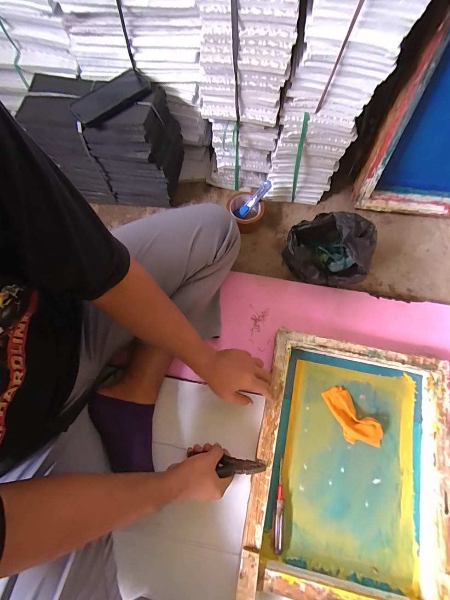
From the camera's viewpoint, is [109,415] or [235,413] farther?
[235,413]

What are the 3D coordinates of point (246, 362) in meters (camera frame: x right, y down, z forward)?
(0.043, 0.123, 0.546)

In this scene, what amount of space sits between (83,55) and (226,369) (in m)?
0.697

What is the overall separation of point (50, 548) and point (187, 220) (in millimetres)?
538

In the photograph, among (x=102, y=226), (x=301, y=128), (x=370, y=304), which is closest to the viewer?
(x=102, y=226)

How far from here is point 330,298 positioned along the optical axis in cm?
66.4

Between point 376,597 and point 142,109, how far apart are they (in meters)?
0.982

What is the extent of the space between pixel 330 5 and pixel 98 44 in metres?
0.434

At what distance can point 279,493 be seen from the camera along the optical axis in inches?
20.93

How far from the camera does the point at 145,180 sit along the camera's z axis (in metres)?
0.658

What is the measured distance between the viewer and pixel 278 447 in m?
0.569

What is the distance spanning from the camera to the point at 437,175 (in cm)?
70.7

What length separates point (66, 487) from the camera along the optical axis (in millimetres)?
379

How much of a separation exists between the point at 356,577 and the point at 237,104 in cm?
90.4

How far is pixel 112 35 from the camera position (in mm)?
531

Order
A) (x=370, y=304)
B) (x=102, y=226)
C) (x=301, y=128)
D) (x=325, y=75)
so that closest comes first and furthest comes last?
(x=102, y=226)
(x=325, y=75)
(x=301, y=128)
(x=370, y=304)

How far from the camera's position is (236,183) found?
75.7cm

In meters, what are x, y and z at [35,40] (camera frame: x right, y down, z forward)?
(-0.390, -0.534, 0.570)

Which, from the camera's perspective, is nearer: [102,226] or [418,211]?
[102,226]

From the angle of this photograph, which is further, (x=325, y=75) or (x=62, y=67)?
(x=62, y=67)

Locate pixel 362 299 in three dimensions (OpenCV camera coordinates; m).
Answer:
(0.327, -0.002, 0.659)

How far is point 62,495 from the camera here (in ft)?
1.217

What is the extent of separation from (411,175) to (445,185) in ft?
0.292
